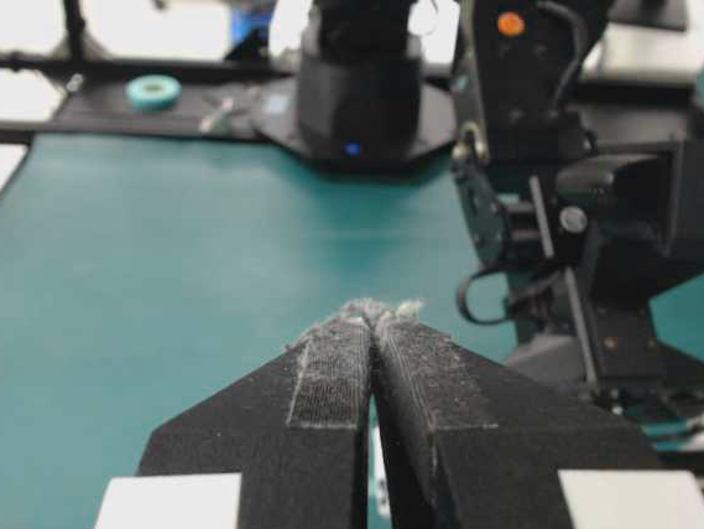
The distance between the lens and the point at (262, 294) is 58.0 centimetres.
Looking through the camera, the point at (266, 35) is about 92.8 centimetres away.
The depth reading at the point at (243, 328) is 54.9 centimetres.
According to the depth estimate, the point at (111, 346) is 52.6 centimetres from the camera.
